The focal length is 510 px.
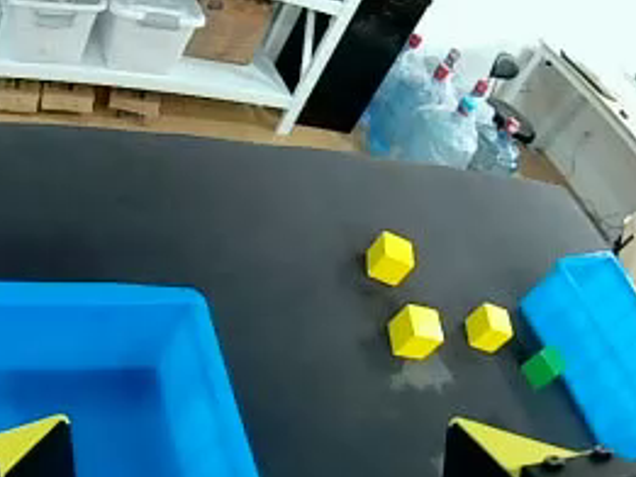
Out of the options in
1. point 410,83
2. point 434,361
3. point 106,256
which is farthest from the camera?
point 410,83

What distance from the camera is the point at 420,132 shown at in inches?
74.02

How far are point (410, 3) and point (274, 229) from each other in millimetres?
1607

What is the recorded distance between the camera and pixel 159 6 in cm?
136.2

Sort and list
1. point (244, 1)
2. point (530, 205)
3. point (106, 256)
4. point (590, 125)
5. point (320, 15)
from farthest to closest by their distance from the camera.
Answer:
point (590, 125) → point (320, 15) → point (244, 1) → point (530, 205) → point (106, 256)

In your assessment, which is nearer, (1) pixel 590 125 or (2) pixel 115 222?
(2) pixel 115 222

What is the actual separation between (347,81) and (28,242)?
1759 millimetres

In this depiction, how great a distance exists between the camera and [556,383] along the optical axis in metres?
0.478

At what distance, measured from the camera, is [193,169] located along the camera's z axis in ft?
1.412

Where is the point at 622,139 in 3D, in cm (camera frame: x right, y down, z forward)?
(201.3, -63.4, 290.2)

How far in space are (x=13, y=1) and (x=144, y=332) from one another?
1289 millimetres

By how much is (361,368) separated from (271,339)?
7.3cm

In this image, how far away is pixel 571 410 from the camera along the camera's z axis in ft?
1.515

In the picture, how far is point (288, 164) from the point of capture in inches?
19.76

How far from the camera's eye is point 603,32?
2829 millimetres

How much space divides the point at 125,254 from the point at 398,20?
170.6cm

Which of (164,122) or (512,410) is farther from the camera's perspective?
(164,122)

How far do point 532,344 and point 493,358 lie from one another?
79mm

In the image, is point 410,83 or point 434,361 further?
point 410,83

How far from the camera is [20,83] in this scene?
1354 millimetres

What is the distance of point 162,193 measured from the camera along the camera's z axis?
393 millimetres

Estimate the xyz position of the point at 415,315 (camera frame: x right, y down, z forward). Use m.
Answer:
(0.077, 0.059, 0.394)

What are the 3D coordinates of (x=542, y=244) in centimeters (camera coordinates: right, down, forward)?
(31.6, 0.8, 67.5)
